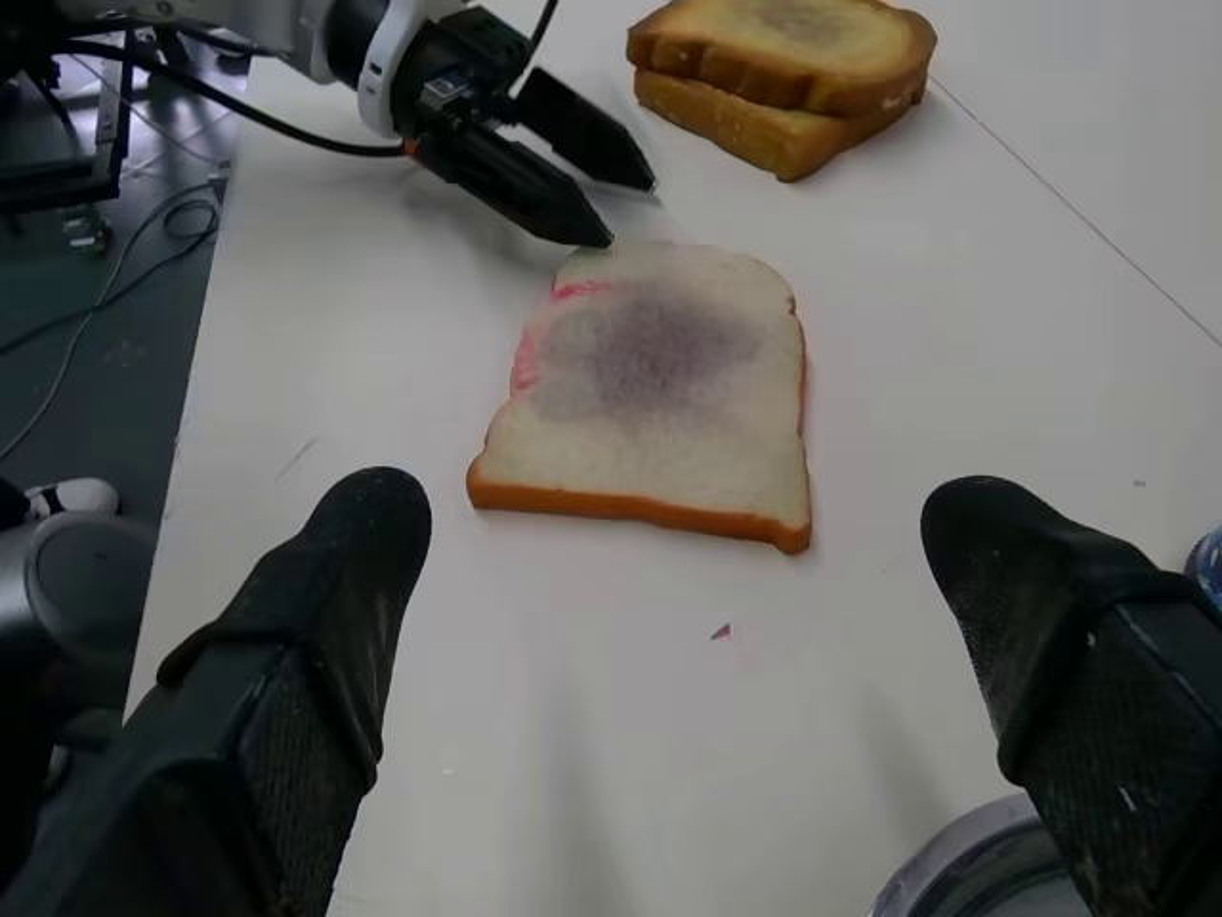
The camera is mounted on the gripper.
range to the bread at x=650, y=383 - 26.5 cm
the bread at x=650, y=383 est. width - 10.5 cm
